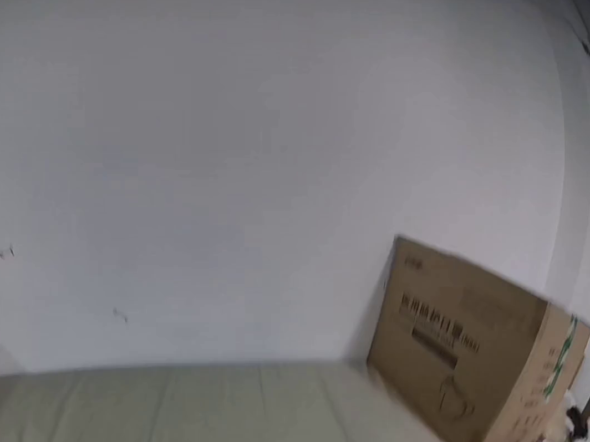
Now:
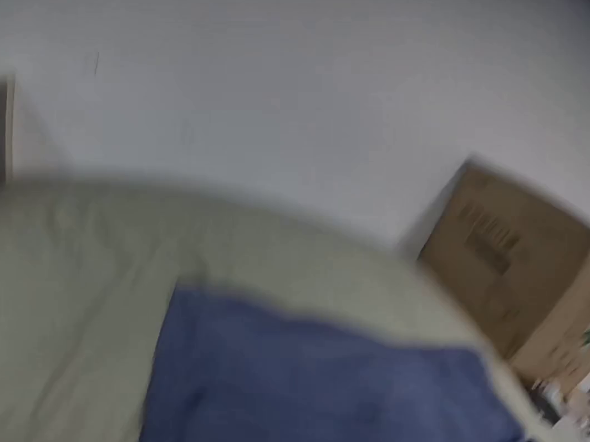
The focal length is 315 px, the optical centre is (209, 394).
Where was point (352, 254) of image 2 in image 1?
[301, 418]
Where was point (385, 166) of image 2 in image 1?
[315, 292]
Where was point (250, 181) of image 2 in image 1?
[193, 350]
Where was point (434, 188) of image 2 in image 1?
[366, 291]
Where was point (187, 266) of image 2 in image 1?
out of view
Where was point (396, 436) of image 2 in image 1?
out of view
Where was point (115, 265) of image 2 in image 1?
out of view
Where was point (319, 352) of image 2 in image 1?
out of view
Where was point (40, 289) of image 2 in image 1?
out of view
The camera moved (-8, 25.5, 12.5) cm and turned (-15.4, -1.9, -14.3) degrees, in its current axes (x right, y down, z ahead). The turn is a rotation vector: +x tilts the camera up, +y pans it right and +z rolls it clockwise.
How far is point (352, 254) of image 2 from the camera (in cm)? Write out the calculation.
Same point in image 1: (301, 418)
Lens distortion: too large to triangulate
Estimated depth ≈ 67.8 cm
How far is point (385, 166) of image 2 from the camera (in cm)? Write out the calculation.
Same point in image 1: (315, 292)
Lens distortion: too large to triangulate
Estimated depth ≈ 74.8 cm
